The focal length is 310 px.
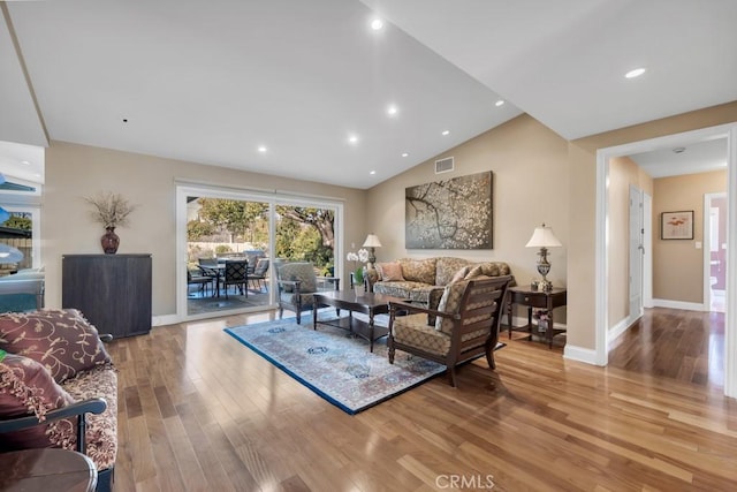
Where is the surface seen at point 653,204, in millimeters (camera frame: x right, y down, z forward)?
(5732, -834, 6227)

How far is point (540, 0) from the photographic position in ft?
5.90

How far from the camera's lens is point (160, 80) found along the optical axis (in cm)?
321

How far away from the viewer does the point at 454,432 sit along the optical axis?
2107 mm

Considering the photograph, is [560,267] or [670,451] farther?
[560,267]

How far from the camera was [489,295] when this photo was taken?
295 centimetres

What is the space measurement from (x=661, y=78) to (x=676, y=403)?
8.41 feet

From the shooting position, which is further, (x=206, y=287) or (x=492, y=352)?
(x=206, y=287)

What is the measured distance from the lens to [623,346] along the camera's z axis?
3900 millimetres

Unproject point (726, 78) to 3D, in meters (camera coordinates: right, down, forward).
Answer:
(2.66, -1.24, 2.31)

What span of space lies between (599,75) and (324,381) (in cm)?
340

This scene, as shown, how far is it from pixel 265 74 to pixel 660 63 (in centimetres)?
339

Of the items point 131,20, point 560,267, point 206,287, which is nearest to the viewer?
point 131,20

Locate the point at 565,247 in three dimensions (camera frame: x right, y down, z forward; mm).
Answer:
(2806, 16, 4398)

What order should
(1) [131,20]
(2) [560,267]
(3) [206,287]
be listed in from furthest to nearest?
(3) [206,287], (2) [560,267], (1) [131,20]

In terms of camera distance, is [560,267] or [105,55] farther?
[560,267]

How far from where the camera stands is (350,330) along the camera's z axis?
4105 mm

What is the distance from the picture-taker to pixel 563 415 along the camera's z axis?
233 cm

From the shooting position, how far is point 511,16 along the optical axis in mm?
1919

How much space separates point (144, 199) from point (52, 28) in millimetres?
2626

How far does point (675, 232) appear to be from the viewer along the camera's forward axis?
599 cm

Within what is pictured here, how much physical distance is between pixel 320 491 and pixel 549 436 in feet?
5.03

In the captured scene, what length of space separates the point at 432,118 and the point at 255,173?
341cm
